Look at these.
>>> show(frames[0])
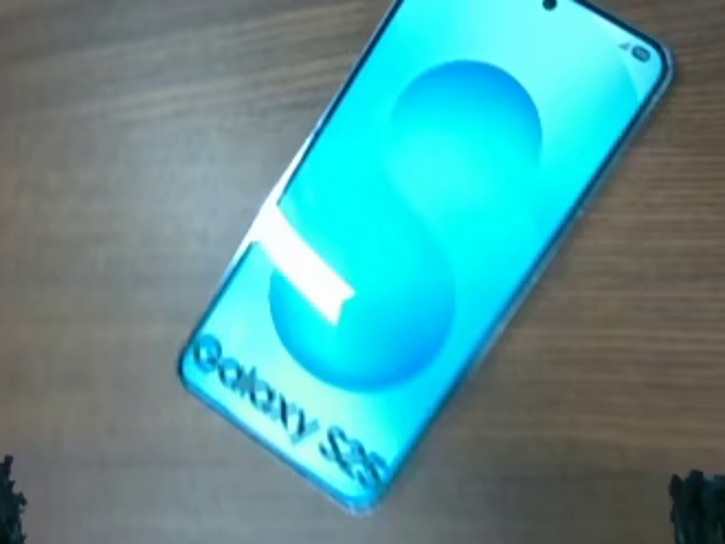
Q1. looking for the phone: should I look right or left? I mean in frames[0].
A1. right

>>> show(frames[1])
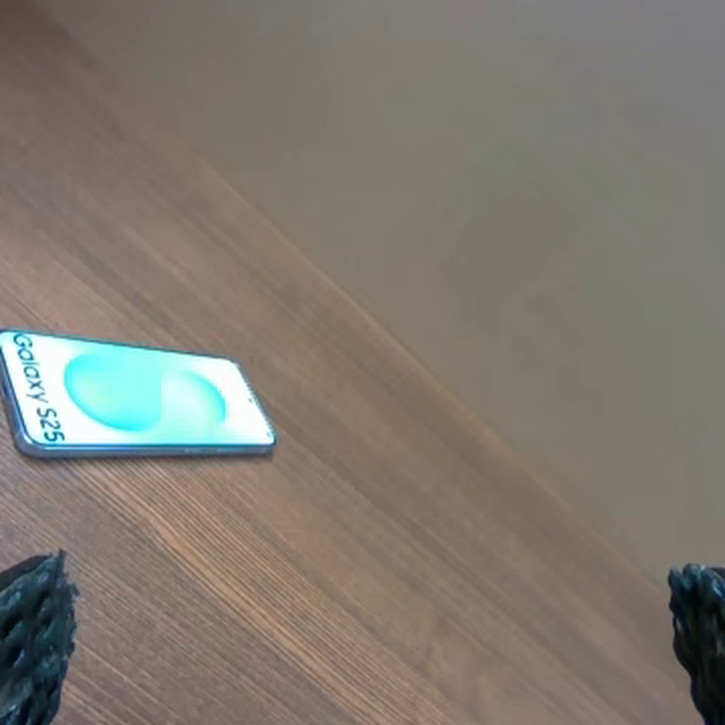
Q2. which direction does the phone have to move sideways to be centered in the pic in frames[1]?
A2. right

